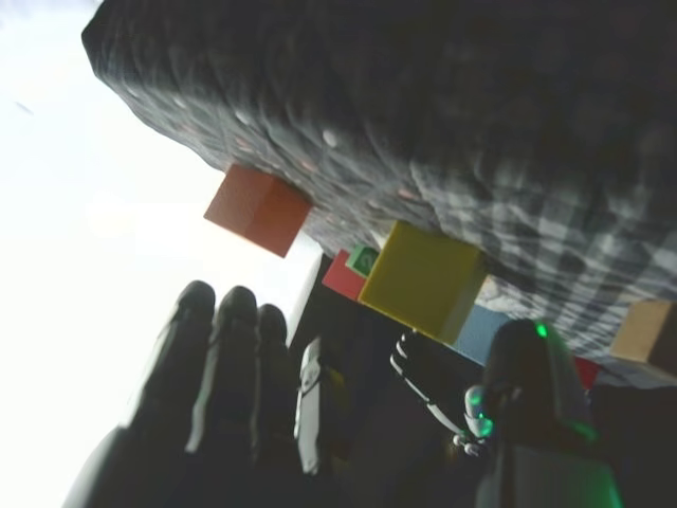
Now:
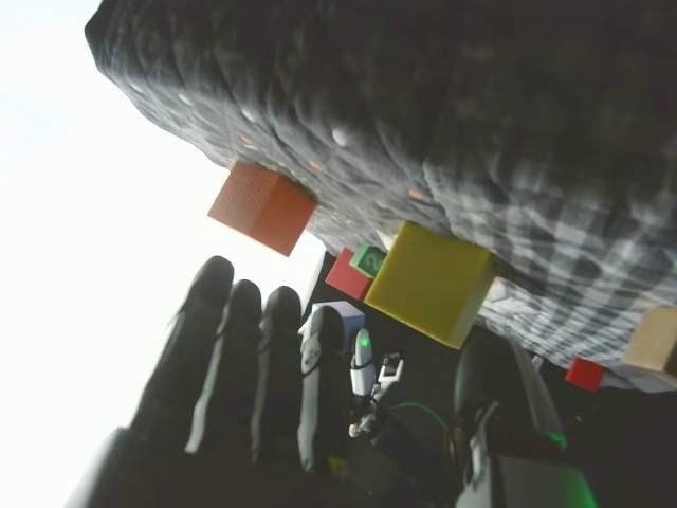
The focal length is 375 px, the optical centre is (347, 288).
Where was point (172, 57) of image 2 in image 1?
[168, 62]
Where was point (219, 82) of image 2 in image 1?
[213, 85]
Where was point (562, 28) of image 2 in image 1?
[539, 30]
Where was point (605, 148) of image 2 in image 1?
[582, 145]
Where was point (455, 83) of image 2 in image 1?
[439, 83]
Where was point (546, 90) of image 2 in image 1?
[525, 90]
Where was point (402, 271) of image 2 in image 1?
[394, 269]
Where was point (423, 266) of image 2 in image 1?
[414, 264]
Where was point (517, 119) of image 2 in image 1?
[499, 117]
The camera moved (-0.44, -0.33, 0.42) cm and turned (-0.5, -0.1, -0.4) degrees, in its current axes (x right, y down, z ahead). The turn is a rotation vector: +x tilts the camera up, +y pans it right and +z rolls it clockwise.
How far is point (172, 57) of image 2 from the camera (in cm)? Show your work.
In image 1: (168, 62)
Lens distortion: too large to triangulate
Estimated depth ≈ 25.7 cm
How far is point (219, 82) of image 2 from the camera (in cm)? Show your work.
In image 1: (213, 85)
Lens distortion: too large to triangulate
Estimated depth ≈ 23.2 cm
